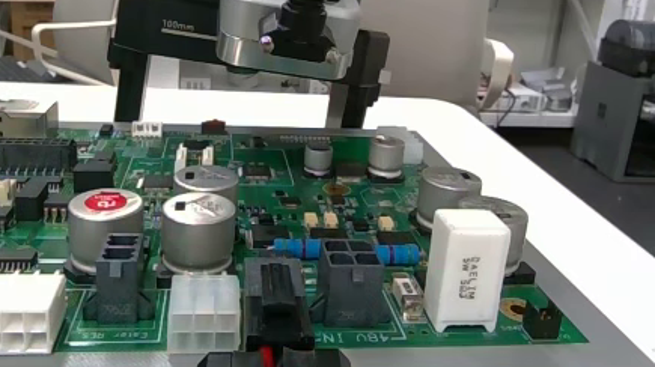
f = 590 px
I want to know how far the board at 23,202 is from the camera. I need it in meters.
0.170 m
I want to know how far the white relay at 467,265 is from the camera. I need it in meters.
0.130 m
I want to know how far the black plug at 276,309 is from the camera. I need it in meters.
0.111 m
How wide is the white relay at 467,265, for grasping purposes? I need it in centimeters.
1.8 cm
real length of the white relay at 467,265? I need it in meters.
0.026 m
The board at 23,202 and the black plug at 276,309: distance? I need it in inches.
3.8 in
